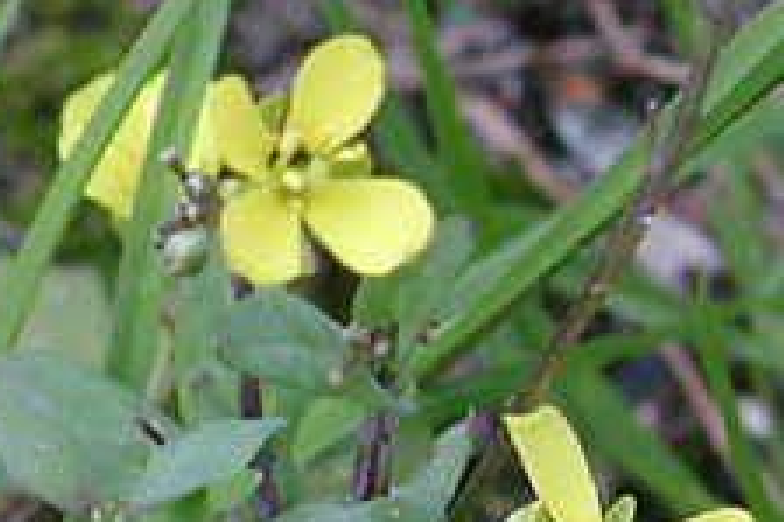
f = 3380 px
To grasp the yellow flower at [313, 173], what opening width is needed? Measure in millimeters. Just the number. 13
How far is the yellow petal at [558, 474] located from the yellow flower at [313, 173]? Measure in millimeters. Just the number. 25
